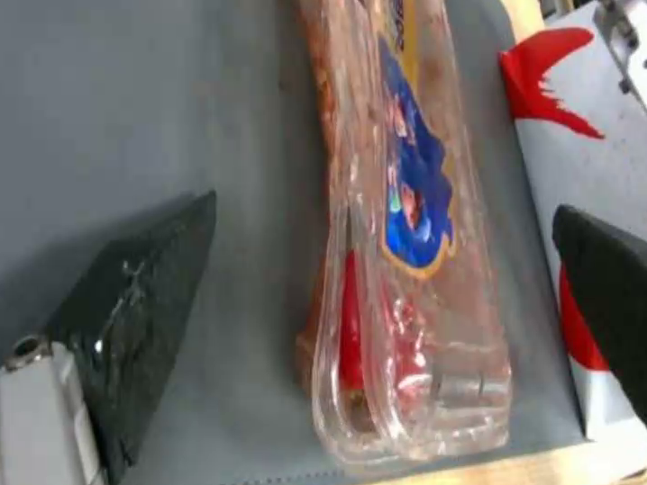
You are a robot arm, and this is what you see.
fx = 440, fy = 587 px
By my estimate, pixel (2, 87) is 96 millimetres from the camera.
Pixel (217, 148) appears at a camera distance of 136 millimetres.
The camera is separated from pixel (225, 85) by 145 millimetres.
